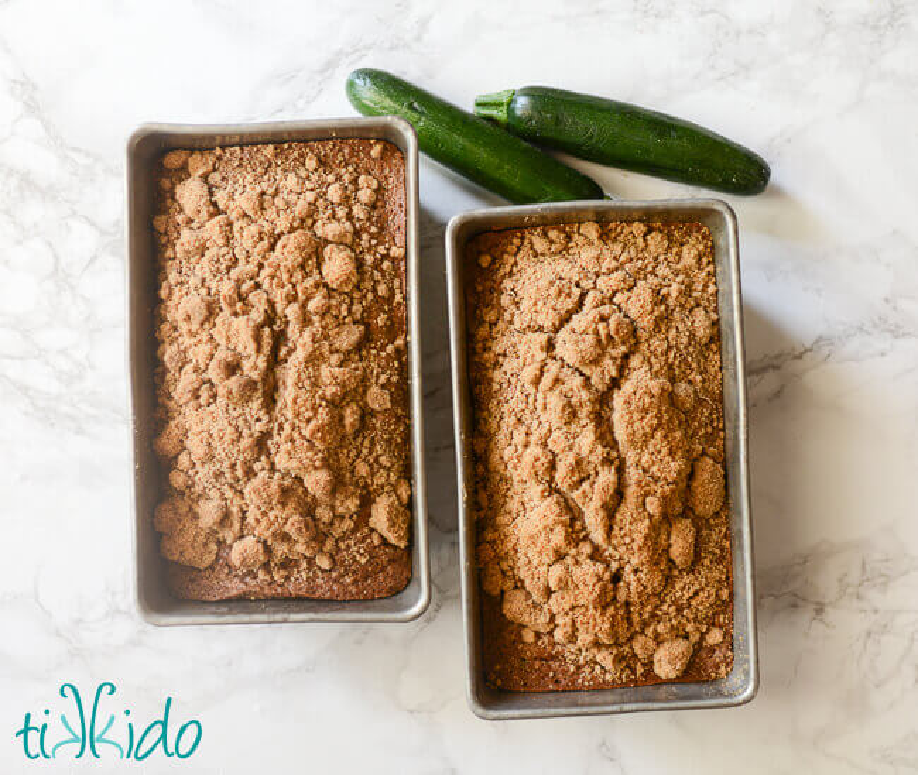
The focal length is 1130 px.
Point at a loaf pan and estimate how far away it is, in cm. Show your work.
Position in the image: (735, 466)
Edges: (603, 203), (620, 712)
Span in pixels = sqrt((620 - 603)^2 + (712 - 203)^2) = 509 px
Physical span: about 23.5 cm
Distance from the camera = focal length * physical span / span in pixels = 1130 * 23.5 / 509 = 52.2 cm
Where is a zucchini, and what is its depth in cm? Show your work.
Position in the image: (624, 137)
Edges: (478, 98), (769, 177)
Span in pixels = sqrt((769 - 478)^2 + (177 - 98)^2) = 302 px
Physical span: about 15.1 cm
Distance from the camera = focal length * physical span / span in pixels = 1130 * 15.1 / 302 = 56.5 cm
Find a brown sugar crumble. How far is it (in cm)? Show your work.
Position in the image: (598, 455)
Edges: (589, 226), (606, 683)
Span in pixels = sqrt((606 - 589)^2 + (683 - 226)^2) = 457 px
Physical span: about 21.1 cm
Distance from the camera = focal length * physical span / span in pixels = 1130 * 21.1 / 457 = 52.2 cm
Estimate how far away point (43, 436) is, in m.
0.60
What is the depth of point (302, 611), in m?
0.52
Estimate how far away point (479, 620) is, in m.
0.53
